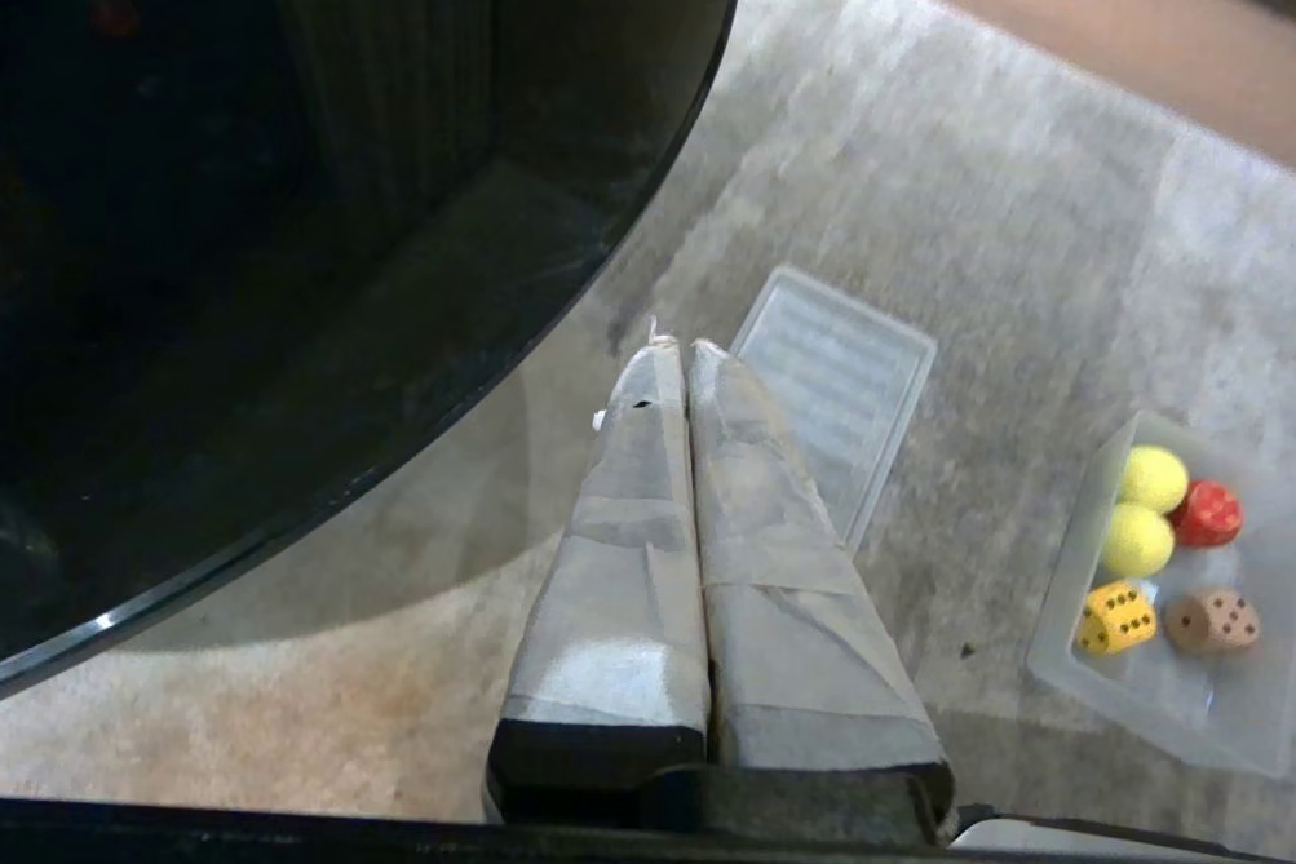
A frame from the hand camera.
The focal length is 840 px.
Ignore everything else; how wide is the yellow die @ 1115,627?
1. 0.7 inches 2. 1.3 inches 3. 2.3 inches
3
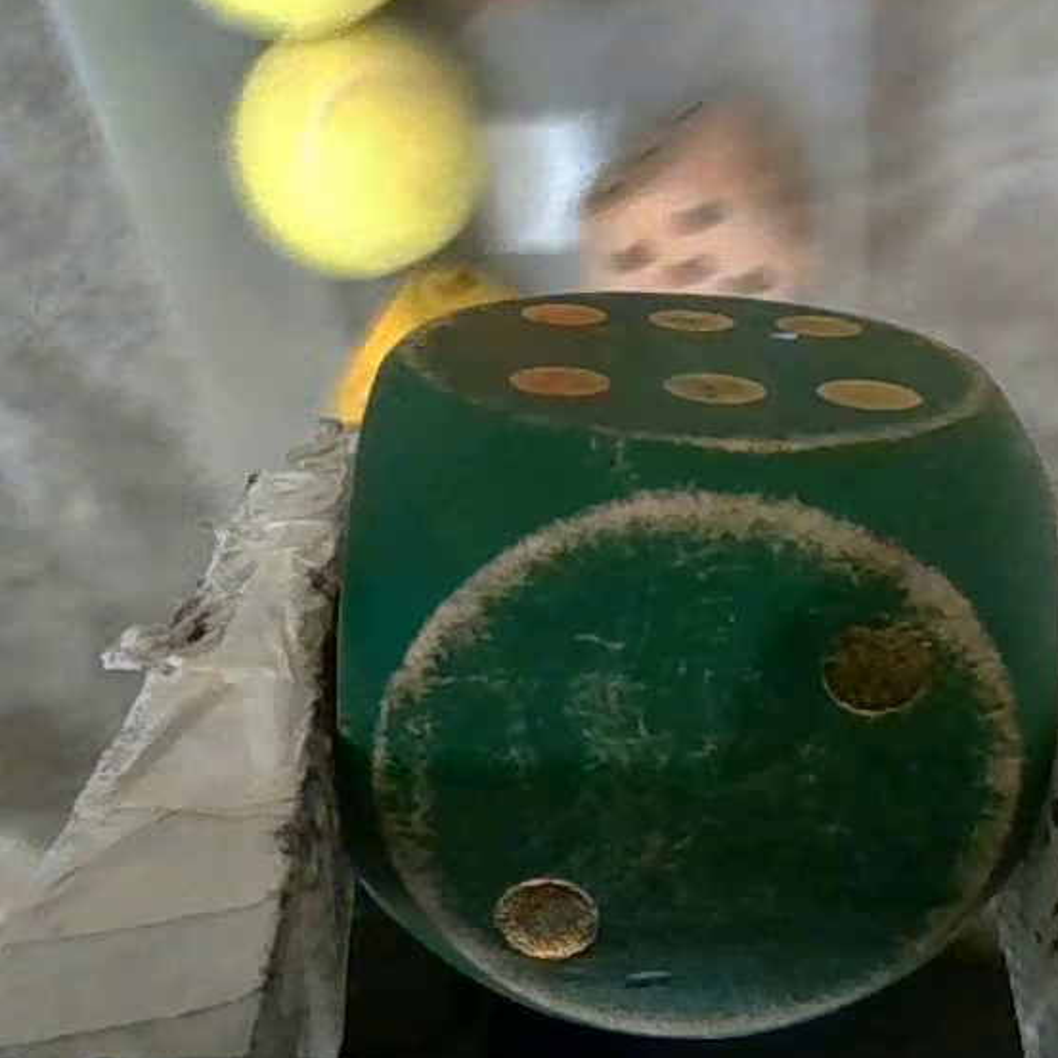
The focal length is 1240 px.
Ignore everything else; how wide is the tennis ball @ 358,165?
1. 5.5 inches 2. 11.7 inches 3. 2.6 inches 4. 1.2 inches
3
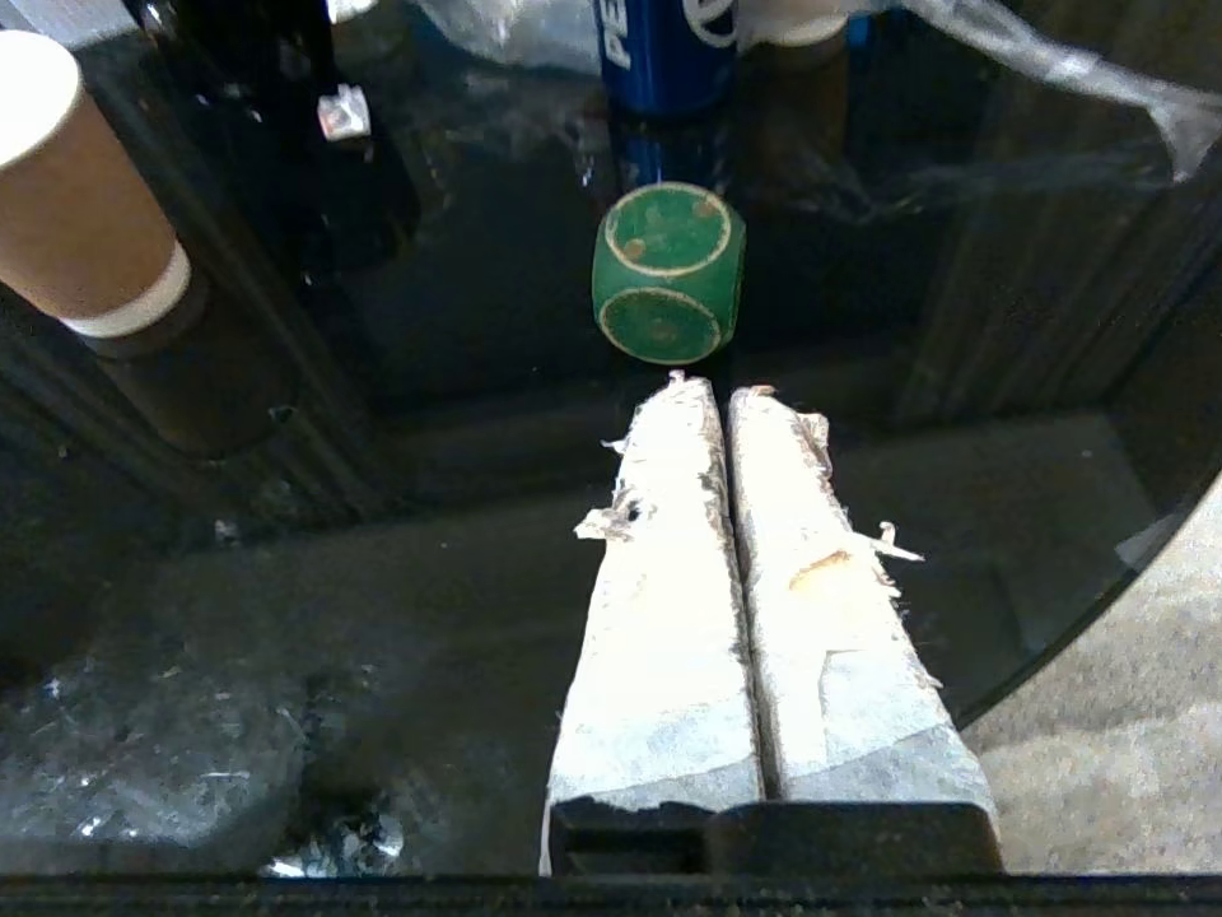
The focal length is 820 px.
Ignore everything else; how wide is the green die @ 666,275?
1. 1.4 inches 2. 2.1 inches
2
